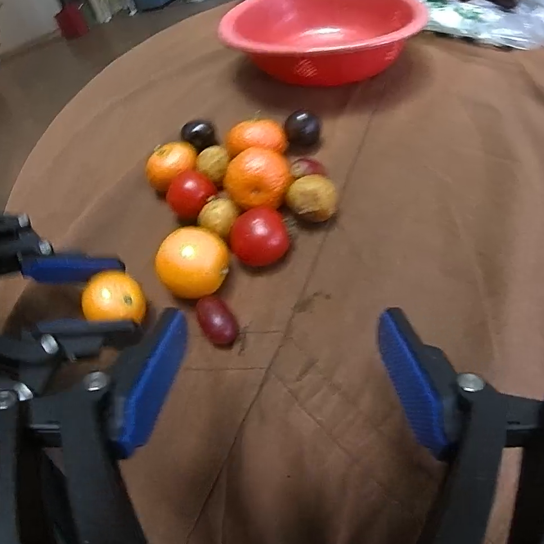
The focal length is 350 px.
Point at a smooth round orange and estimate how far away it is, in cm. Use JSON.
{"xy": [193, 256], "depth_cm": 17.0}
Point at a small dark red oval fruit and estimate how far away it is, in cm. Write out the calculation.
Location: (217, 322)
Edges: (201, 298), (232, 344)
Apparent span = sqrt((232 - 201)**2 + (344 - 298)**2) = 55 px
Physical span ~ 2.8 cm
Depth = focal length * physical span / apparent span = 350 * 2.8 / 55 = 17.8 cm
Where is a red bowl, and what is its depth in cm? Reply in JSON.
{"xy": [318, 33], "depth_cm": 34.3}
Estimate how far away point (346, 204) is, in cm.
20.9
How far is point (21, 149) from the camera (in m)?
1.39
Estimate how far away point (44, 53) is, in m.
2.37
